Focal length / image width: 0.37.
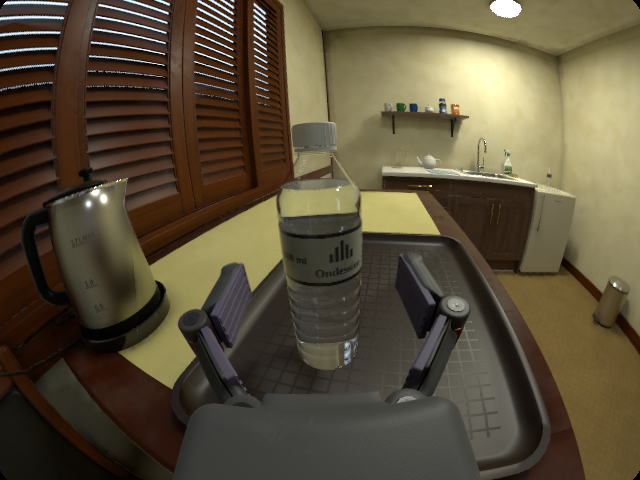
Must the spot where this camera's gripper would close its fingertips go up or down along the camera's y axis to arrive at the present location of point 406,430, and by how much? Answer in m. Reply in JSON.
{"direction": "down", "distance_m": 0.019}

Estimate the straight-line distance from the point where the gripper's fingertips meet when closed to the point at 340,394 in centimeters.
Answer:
8.3

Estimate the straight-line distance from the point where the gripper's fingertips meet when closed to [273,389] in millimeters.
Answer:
133

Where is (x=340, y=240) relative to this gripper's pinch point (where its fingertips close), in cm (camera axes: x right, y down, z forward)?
(1.2, -2.2, 2.1)

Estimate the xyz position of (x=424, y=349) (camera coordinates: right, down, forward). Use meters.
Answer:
(0.037, 0.039, 0.072)

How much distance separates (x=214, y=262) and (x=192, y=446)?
1.502ft

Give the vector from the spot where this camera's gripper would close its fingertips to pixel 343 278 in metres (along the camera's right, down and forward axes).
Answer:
(0.015, 0.005, 0.032)

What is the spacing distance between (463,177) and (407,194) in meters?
1.07

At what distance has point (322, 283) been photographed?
0.17m

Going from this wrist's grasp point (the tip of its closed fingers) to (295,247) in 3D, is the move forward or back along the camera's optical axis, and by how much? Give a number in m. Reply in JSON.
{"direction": "forward", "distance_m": 0.025}

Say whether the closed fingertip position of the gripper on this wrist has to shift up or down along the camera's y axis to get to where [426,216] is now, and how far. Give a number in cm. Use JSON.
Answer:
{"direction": "up", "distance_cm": 9.2}

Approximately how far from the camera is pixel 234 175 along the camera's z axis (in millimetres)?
920

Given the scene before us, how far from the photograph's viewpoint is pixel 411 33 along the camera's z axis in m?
1.68

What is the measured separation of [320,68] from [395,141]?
3.474 feet

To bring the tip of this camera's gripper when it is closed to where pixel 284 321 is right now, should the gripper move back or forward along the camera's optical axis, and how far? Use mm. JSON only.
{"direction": "forward", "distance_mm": 145}

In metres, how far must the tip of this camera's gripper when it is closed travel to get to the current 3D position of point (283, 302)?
0.20

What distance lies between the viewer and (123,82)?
0.36m

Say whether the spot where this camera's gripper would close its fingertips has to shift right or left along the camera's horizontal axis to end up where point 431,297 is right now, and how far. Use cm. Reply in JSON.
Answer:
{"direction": "right", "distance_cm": 4.8}

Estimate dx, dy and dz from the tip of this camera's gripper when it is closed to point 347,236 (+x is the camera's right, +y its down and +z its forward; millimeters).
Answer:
(17, -25, 23)

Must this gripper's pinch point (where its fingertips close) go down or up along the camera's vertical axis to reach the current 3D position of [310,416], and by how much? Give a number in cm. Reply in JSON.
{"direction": "down", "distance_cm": 1.9}
